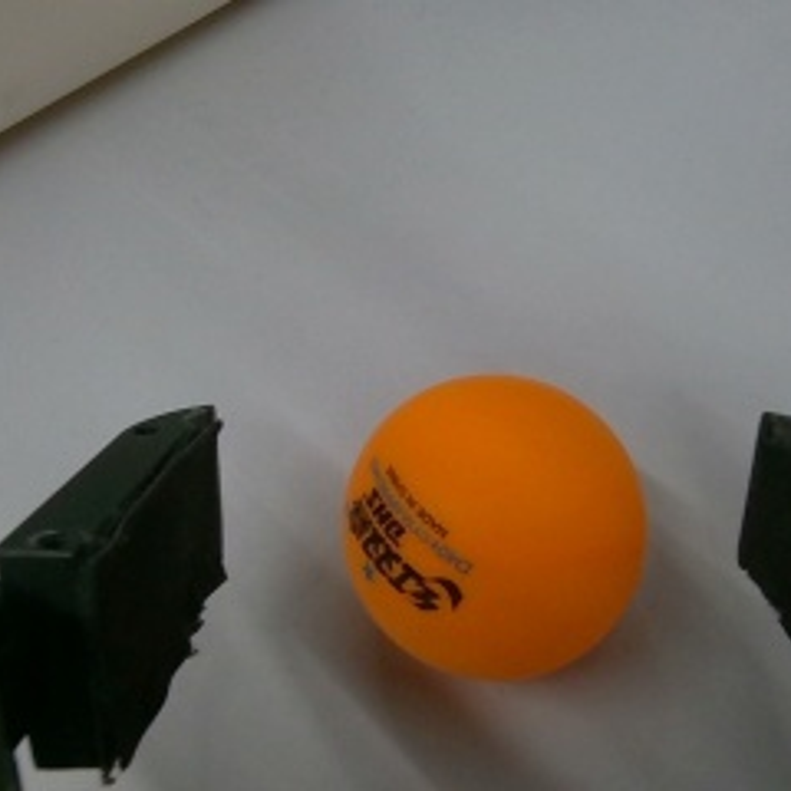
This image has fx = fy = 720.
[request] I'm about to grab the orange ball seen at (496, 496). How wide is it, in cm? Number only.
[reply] 3.7
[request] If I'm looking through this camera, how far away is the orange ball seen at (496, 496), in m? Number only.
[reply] 0.081
